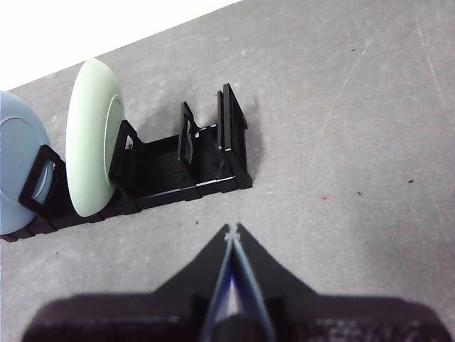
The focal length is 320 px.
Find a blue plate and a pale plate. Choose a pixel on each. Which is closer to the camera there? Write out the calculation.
Blue plate: at (23, 132), depth ≈ 45.2 cm
Pale plate: at (95, 112), depth ≈ 34.2 cm
Compare the depths: 34.2 < 45.2
Closer to the camera: pale plate
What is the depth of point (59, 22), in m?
0.731
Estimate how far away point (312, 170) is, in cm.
39.4
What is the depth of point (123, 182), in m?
0.427
